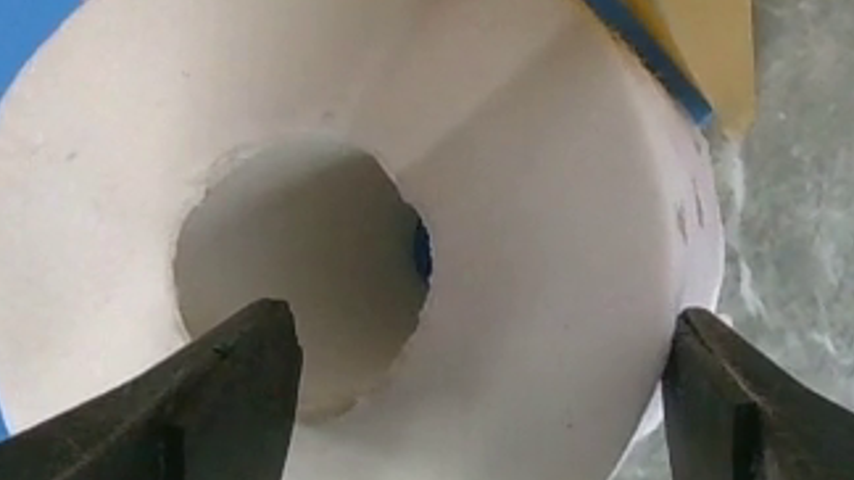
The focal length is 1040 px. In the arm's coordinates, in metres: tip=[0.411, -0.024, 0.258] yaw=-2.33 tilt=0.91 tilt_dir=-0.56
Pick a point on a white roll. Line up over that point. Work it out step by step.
White roll: pixel (222, 141)
Going straight down, the gripper lands at: (499, 317)
Gap right in the image ≈ -0.037 m
Gap up in the image ≈ 0.026 m
Image right, in the arm's axes = (cos(yaw), sin(yaw)) = (cos(-2.33), sin(-2.33)) = (-0.688, -0.725)
Image up, in the arm's axes = (-sin(yaw), cos(yaw)) = (0.725, -0.688)
Move = gap right * image right + gap up * image up = -0.037 * (-0.688, -0.725) + 0.026 * (0.725, -0.688) = (0.044, 0.009) m
Goal = tip + move = (0.411, -0.024) + (0.044, 0.009) = (0.455, -0.015) m
Distance to move = sqrt(0.044^2 + 0.009^2) = 0.045 m
Lined up already (within 0.02 m)? 0.045 >= 0.02, so no
